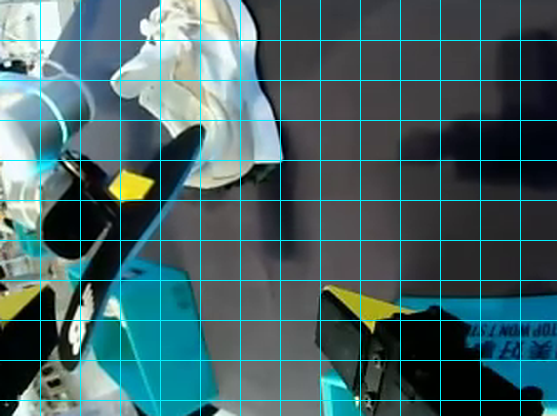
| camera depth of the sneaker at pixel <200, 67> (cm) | 35.3 |
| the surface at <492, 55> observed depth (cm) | 24.7 |
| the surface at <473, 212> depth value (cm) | 30.0 |
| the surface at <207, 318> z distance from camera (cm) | 64.8 |
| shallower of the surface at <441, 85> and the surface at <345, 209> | surface at <441, 85> |
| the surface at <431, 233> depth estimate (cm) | 33.3 |
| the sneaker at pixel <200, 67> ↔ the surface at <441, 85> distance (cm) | 23.8 |
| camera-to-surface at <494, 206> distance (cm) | 28.5 |
